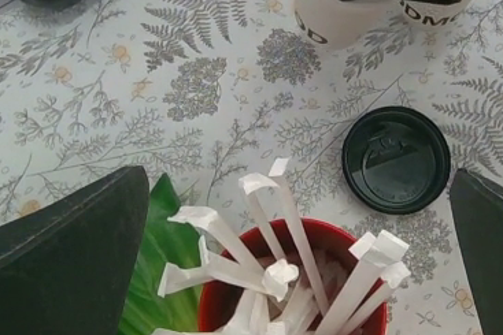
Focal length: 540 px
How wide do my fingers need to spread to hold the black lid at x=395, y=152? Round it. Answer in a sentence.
The real-world width of the black lid at x=395, y=152 is close to 9 cm.
